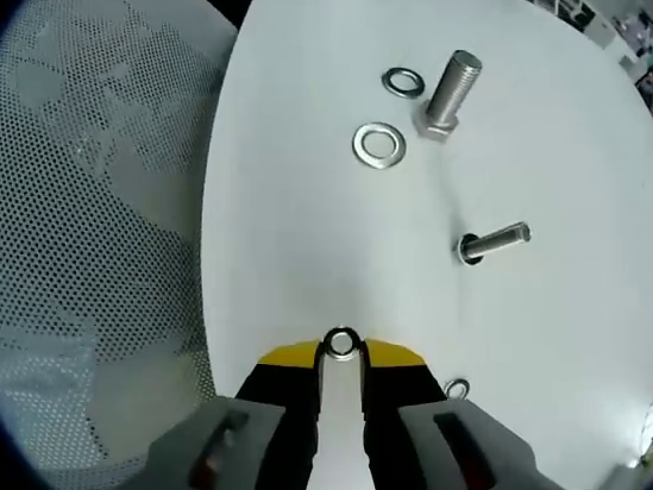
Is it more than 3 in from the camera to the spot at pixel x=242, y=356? yes
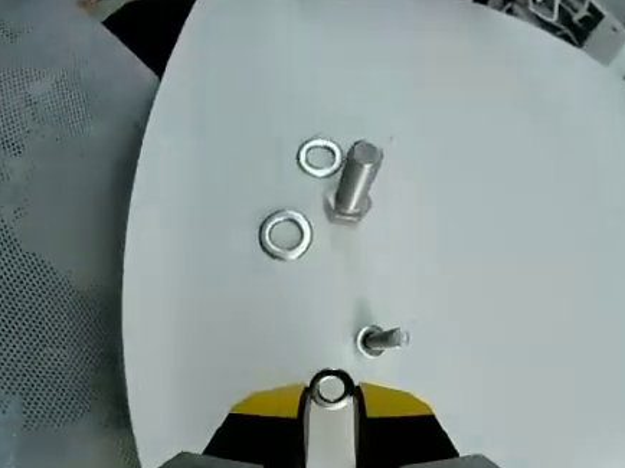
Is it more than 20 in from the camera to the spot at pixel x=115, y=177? no
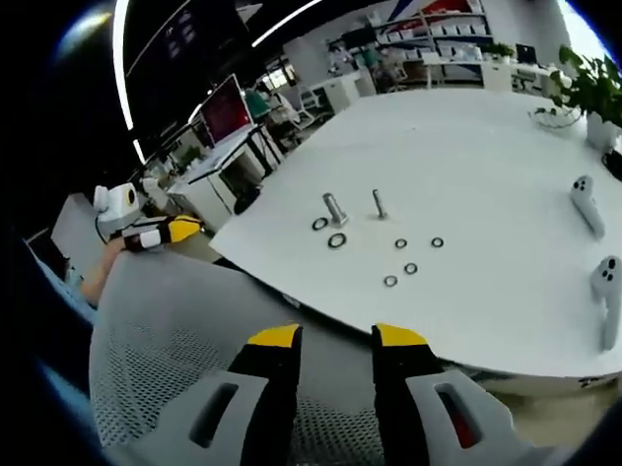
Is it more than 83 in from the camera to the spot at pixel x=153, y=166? yes
